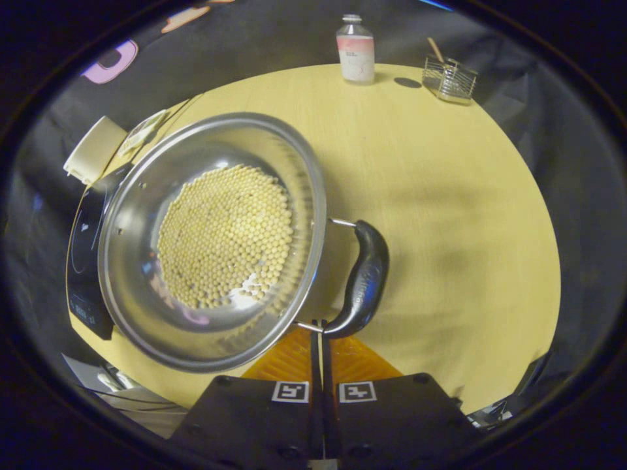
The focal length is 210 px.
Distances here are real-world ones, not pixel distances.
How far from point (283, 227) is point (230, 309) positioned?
0.113m

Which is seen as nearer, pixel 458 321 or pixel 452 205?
pixel 458 321

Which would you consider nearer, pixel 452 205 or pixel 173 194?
pixel 452 205

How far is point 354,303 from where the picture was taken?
11.9 centimetres

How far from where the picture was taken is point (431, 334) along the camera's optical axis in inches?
6.03

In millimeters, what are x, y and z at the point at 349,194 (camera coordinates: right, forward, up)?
(38, 214, 48)

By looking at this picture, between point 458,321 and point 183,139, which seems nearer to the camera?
point 458,321

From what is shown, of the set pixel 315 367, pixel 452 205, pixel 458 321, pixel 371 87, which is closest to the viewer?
pixel 315 367

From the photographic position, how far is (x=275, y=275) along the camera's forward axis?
0.195 m

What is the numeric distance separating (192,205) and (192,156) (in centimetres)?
7.4

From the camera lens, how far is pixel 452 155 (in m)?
0.212

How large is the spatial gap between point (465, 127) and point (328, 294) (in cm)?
34.8

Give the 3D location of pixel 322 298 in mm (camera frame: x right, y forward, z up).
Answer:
(8, 189, -68)

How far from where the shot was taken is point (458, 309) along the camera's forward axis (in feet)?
0.511

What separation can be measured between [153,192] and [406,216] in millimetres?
324

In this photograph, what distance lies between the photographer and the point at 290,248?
0.659ft

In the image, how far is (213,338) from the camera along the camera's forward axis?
16.8 centimetres

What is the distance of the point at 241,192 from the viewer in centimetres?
23.5

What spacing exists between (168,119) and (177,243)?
0.456 m

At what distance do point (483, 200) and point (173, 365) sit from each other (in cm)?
38.2

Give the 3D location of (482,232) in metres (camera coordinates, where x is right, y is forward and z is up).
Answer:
(0.184, 0.174, 0.004)

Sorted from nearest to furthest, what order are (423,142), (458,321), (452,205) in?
(458,321) < (452,205) < (423,142)

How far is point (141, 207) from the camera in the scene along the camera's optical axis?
220mm
